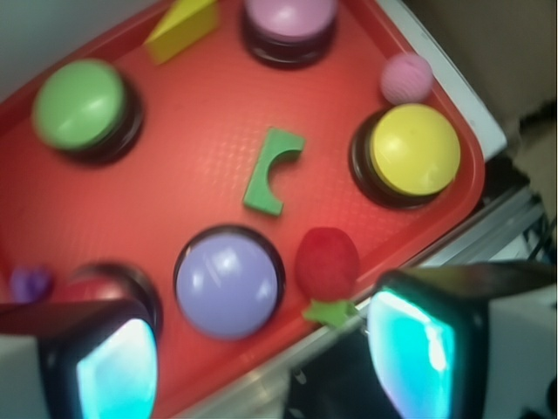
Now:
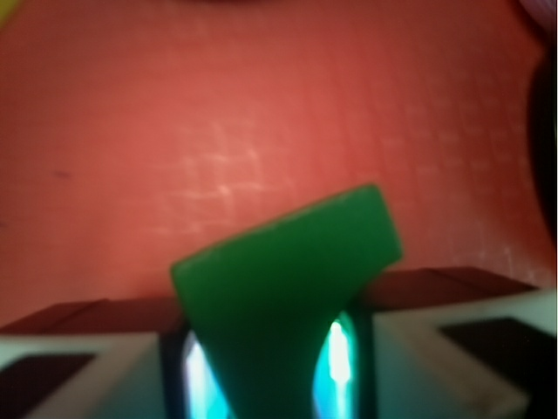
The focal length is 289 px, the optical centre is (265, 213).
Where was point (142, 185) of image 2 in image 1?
[234, 105]
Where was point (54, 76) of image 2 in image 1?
[217, 60]
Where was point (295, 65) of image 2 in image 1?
[294, 86]
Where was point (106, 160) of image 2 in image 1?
[226, 93]
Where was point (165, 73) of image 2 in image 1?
[253, 74]
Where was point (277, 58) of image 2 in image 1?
[290, 82]
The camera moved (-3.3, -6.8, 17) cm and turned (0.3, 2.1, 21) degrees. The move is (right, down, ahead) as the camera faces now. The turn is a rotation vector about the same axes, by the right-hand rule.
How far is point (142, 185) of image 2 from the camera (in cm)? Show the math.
In image 1: (234, 105)
Lens distortion: small
With the camera's turn undone = (234, 105) rotated by (-0.3, -2.1, -21) degrees = (187, 126)
Disparity in y = 126 − 185 = -59 px
Pixels from centre = 126 − 213 = -87 px
Depth = (focal length × move down − pixels from centre × move ahead) ÷ disparity = (289 × (-6.8) − (-87) × 17) ÷ (-59) = (-1965.2 − (-1479)) ÷ (-59) = -486.2 ÷ (-59) = 8.2 cm
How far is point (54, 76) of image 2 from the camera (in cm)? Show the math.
In image 1: (217, 60)
Lens distortion: too large to triangulate
Estimated depth ≈ 8.2 cm
